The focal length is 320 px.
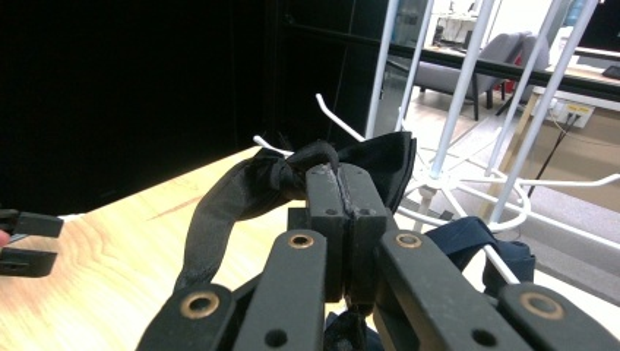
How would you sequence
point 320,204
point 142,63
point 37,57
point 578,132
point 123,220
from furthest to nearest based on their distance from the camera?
point 578,132 → point 142,63 → point 37,57 → point 123,220 → point 320,204

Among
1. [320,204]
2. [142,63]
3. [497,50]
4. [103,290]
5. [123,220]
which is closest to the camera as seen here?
[320,204]

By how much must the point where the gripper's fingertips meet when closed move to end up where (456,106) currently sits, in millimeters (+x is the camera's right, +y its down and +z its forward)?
(68, -43, 52)

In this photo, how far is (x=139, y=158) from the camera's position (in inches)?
45.23

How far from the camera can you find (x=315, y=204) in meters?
0.084

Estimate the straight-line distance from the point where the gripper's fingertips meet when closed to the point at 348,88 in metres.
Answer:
1.318

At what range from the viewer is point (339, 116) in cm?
142.4

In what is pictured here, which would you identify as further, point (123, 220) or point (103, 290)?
point (123, 220)

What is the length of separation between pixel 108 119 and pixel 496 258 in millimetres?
1158

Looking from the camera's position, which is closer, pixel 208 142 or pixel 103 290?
pixel 103 290

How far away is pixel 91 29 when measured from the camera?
0.884 metres

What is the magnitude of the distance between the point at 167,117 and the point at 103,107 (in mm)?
223

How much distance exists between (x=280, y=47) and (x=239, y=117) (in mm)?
356

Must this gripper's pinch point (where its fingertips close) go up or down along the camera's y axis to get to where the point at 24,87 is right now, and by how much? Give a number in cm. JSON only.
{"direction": "up", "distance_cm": 23.5}

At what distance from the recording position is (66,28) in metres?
0.842

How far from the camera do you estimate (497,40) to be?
103.73 inches

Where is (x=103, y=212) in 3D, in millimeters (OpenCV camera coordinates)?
(-285, 52, 436)

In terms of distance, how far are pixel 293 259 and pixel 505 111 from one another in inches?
143.95

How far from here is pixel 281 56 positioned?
1383 mm

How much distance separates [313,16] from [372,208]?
4.602 feet

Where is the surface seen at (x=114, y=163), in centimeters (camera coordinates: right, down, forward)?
(-66.5, -4.1, 108.1)

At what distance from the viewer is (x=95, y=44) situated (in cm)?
90.5

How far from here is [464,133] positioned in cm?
254.1

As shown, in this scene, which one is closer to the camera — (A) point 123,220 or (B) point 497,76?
(A) point 123,220

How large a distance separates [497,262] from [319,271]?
0.293ft

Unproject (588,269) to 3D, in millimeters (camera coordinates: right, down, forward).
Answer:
(1199, 407, 1355)

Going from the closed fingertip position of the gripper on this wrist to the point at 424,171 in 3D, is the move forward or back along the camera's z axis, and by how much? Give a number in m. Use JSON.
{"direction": "forward", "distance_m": 0.076}
